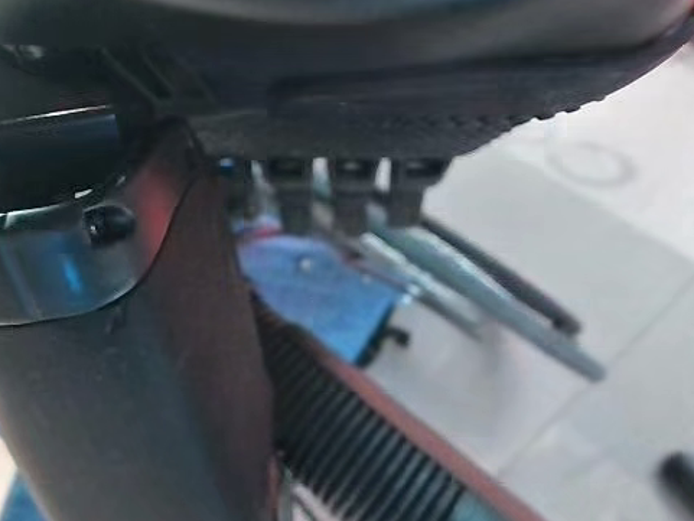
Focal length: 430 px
i need the depth for point (224, 110)
Give it in inches. Answer: 2.4
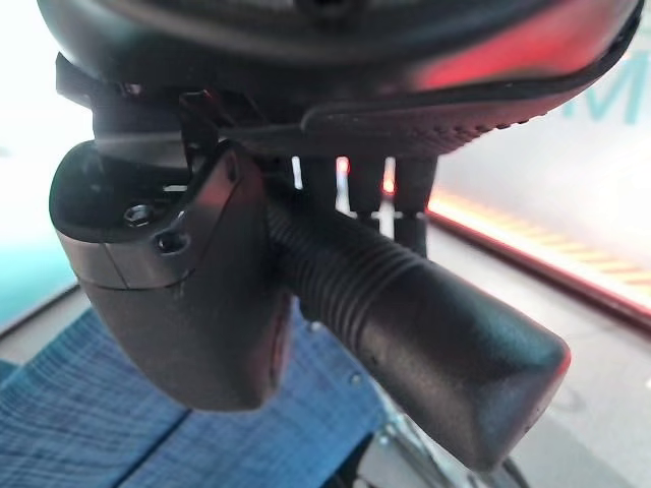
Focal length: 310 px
i need the depth for point (524, 332)
Give it in inches. Answer: 2.4
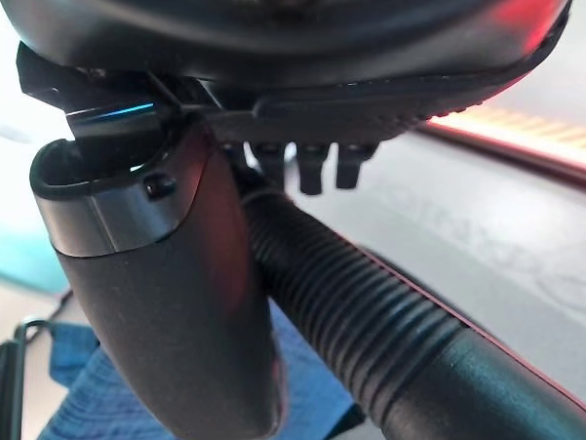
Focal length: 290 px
i need the depth for point (401, 353)
Give it in inches. Answer: 2.3
